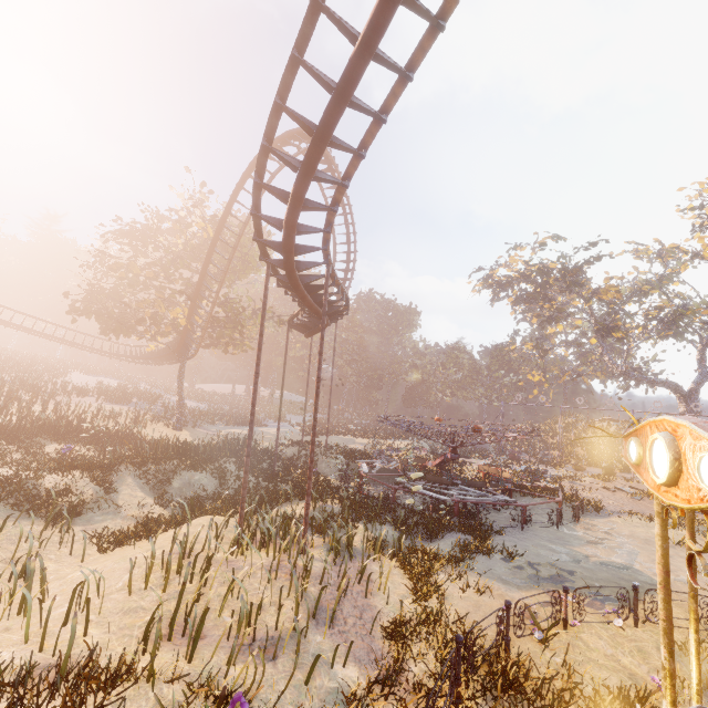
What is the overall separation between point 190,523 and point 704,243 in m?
55.5

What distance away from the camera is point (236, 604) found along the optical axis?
26.4 ft

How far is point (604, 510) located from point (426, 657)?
17098 mm

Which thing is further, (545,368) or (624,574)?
(545,368)

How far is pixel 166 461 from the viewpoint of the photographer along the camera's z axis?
17.4 meters

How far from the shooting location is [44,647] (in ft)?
19.3

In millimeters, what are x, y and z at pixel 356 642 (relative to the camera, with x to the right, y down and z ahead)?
(59, 6163, 7570)

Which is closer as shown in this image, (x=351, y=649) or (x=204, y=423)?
(x=351, y=649)

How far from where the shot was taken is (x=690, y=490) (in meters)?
2.44

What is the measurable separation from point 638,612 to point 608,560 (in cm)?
382

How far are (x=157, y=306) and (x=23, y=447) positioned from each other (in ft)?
39.2

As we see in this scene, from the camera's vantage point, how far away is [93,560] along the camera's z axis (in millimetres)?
10195

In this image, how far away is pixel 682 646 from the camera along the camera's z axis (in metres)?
7.98

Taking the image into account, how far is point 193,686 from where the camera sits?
5.28 m

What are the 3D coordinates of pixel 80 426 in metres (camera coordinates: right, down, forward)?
(-16.44, 4.35, 21.25)

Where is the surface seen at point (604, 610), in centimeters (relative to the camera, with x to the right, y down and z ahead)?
(632, 646, 893)

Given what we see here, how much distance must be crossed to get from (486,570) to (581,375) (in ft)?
159

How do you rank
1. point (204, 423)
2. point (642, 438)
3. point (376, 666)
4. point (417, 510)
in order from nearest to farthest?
point (642, 438)
point (376, 666)
point (417, 510)
point (204, 423)

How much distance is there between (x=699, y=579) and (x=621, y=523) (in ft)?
19.5

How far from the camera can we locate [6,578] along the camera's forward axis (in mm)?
8758

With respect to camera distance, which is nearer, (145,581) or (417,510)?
(145,581)

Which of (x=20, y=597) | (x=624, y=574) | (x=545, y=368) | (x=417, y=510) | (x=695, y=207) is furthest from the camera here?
(x=545, y=368)

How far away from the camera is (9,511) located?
11.4 meters
